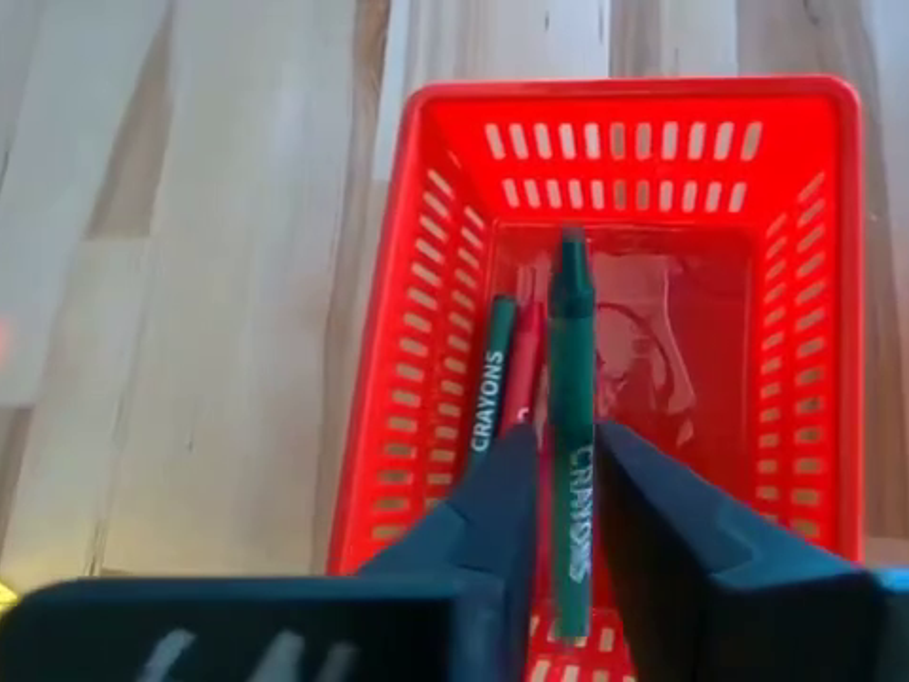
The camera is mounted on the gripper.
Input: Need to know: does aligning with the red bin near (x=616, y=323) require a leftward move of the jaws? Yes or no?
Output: no
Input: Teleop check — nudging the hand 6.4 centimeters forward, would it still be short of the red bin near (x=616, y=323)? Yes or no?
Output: yes
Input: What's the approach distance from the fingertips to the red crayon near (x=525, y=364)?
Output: 8 centimeters
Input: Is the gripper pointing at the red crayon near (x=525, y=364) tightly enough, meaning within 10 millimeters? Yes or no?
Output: no
